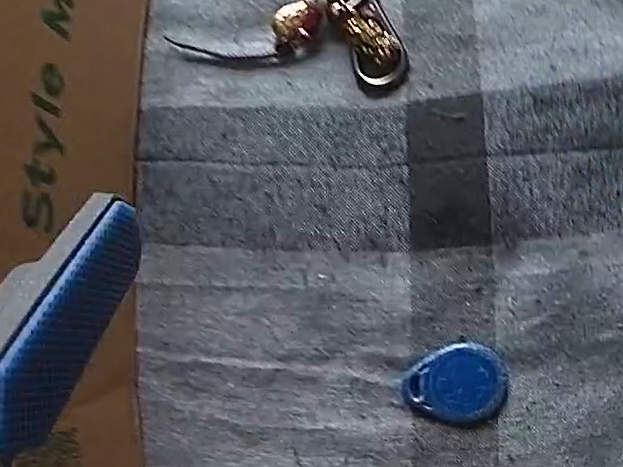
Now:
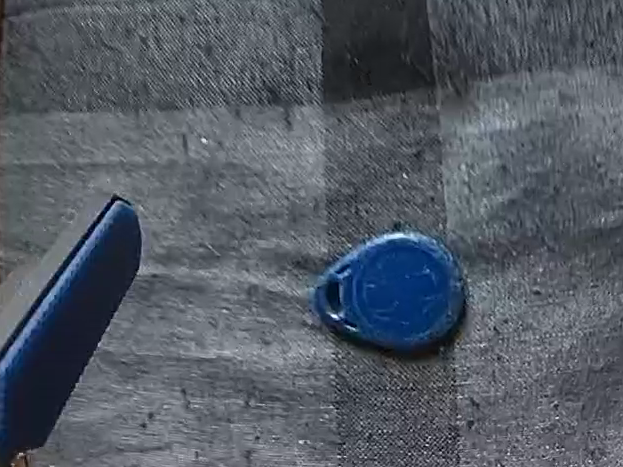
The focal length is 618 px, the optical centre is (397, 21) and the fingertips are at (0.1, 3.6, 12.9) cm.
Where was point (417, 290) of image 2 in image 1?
[474, 382]
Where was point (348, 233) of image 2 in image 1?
[426, 342]
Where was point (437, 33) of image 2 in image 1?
[495, 205]
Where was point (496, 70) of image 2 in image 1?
[535, 233]
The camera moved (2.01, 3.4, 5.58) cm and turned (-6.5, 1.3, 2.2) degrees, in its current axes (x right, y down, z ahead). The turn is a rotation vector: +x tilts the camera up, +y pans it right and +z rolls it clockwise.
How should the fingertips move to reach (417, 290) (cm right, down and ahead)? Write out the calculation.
Same point in image 1: (474, 382)
Lens distortion: too large to triangulate
Depth ~ 12.6 cm
Right of the camera ~ 0.4 cm
Down from the camera ~ 5.9 cm
From the fingertips = (right, down, depth) - fingertips = (0.4, 5.9, 12.6) - (0.1, 3.6, 12.9) = (0.3, 2.3, -0.3) cm
Between the fingers? no
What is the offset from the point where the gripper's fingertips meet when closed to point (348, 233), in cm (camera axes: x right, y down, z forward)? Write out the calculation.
Same point in image 1: (426, 342)
Lens distortion: too large to triangulate
Depth ~ 13.4 cm
Right of the camera ~ -1.1 cm
Down from the camera ~ 4.8 cm
From the fingertips = (right, down, depth) - fingertips = (-1.1, 4.8, 13.4) - (0.1, 3.6, 12.9) = (-1.2, 1.2, 0.5) cm
Between the fingers? maybe
